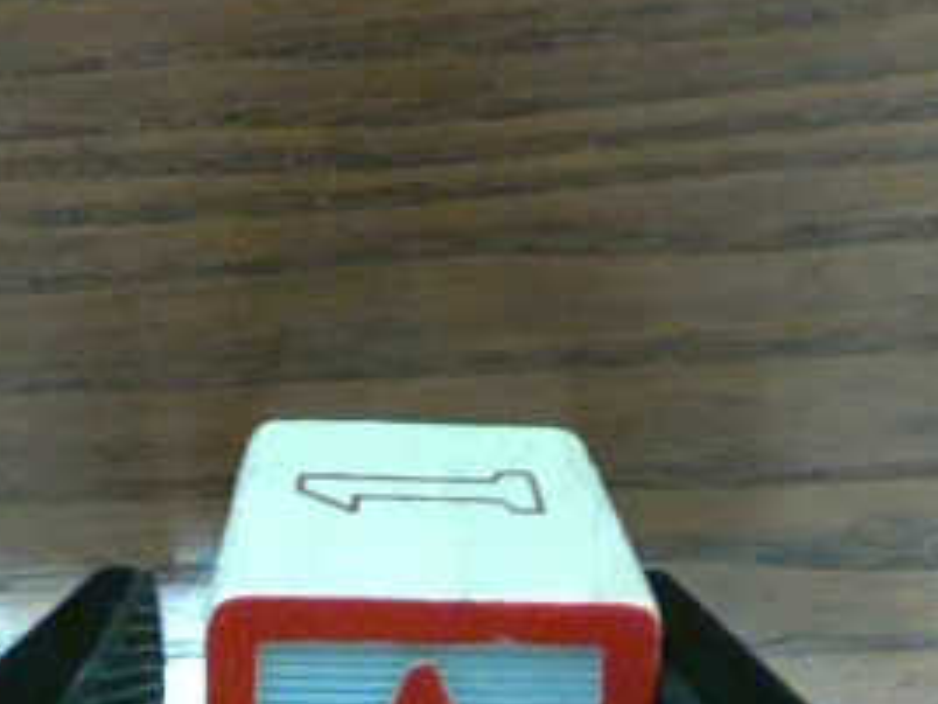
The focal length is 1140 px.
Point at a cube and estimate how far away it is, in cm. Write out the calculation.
Pixel: (439, 614)
Edges: (208, 637), (656, 637)
Size in the image = 656 - 208 = 448 px
Real size: about 2.9 cm
Depth = focal length * real size / size in the image = 1140 * 2.9 / 448 = 7.4 cm
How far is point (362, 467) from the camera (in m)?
0.092
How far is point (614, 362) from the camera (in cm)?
10.1
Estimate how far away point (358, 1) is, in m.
0.094
